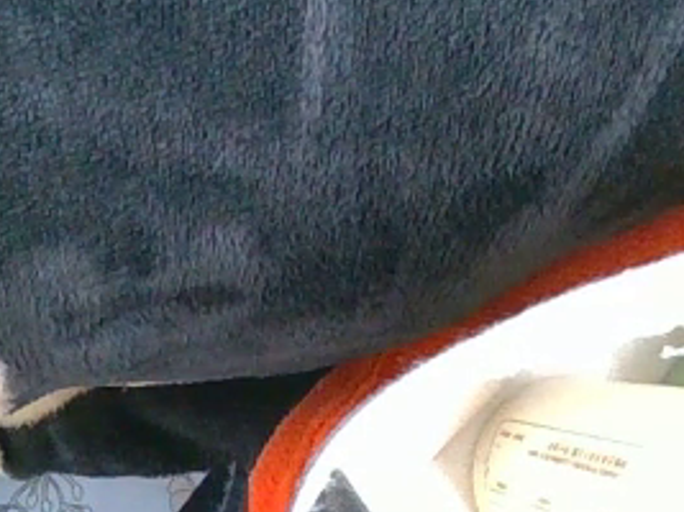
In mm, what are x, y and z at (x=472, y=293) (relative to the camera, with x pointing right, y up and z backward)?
(27, -8, -209)

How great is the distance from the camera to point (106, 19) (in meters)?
0.129

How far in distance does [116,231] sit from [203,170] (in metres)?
0.017

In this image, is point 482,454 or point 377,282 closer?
point 377,282

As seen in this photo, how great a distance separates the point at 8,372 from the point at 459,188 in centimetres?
8.4

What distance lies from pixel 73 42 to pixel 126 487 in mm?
216

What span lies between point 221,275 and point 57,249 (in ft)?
0.101

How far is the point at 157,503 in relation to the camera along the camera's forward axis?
31.9cm

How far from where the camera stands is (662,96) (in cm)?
17.5

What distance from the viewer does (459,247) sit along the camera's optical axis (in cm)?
18.7

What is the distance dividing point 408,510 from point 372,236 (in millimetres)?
188

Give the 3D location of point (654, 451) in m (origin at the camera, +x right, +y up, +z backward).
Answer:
(0.079, -0.050, -0.253)

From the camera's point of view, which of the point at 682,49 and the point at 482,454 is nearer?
the point at 682,49

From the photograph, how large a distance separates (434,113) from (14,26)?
0.065 meters

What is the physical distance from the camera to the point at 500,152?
169mm

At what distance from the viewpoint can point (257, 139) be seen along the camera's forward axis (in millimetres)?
149

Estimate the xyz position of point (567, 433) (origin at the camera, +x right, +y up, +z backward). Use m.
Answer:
(0.066, -0.052, -0.292)

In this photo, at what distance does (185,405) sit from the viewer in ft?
0.805

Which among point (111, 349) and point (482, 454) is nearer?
point (111, 349)

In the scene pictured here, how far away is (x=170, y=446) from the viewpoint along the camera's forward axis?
252 millimetres

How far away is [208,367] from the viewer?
209mm
